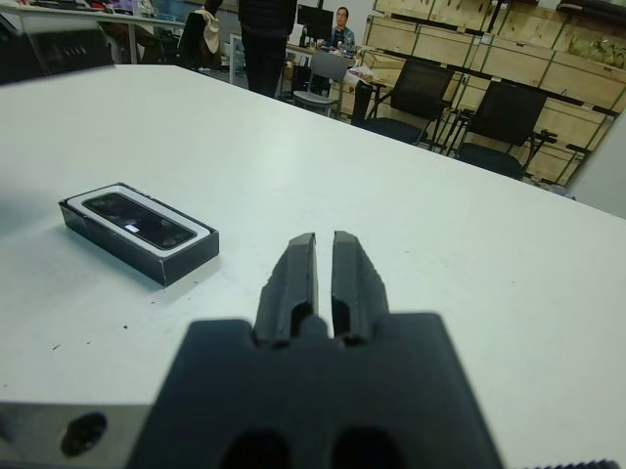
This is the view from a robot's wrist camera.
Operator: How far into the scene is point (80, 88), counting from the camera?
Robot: 0.497 m.
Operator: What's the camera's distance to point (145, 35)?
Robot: 2.924 m.
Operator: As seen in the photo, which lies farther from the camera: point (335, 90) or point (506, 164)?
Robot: Point (335, 90).
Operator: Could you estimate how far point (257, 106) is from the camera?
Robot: 0.627 m.
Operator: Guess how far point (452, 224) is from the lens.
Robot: 0.351 m.
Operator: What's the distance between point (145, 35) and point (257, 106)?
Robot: 3.423 m.
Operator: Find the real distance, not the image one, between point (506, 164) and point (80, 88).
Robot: 2.302 m.
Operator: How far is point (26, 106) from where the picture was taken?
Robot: 0.394 m.
